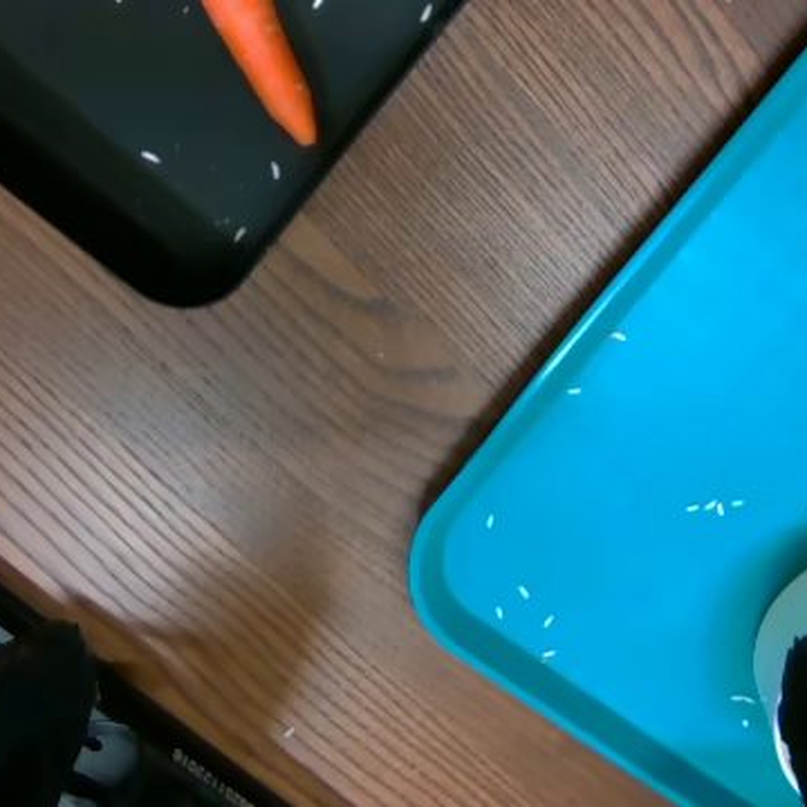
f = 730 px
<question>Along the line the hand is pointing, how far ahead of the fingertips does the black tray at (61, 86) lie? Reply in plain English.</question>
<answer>Depth-wise, along the approach, the black tray at (61, 86) lies in front of the fingers by 0.212 m.</answer>
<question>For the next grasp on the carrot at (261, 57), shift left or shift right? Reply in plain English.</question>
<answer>To reach the carrot at (261, 57), the hand has to go left.</answer>
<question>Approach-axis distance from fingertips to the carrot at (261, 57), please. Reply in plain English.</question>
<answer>Looking down the gripper's axis, the fingertips are behind the carrot at (261, 57) by 0.196 m.</answer>
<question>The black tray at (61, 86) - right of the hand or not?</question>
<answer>Nope.</answer>
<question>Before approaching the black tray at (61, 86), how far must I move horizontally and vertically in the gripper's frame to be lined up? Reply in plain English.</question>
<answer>To center the black tray at (61, 86) on the tool axis, the gripper moves 0.135 m left and 0.061 m up.</answer>
